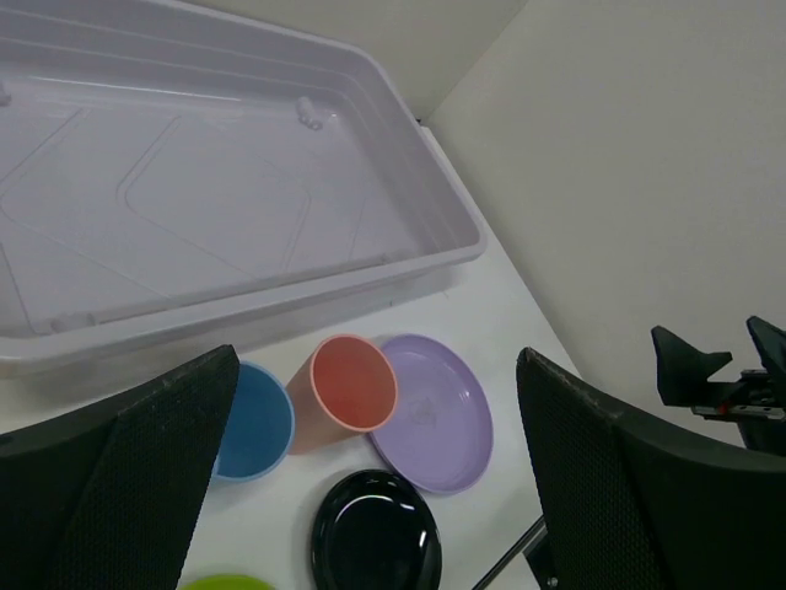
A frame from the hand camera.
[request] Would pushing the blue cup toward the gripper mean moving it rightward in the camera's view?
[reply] yes
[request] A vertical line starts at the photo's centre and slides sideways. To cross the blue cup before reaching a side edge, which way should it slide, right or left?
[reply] left
